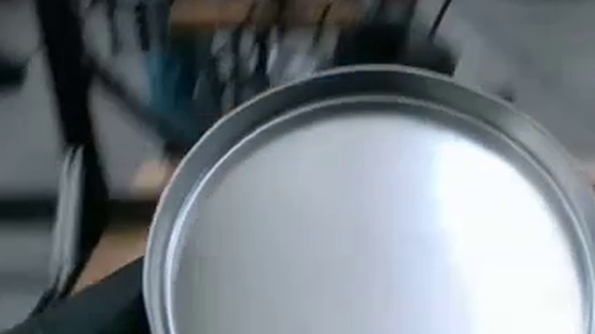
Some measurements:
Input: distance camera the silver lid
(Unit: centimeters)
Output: 8.9 cm from the camera.
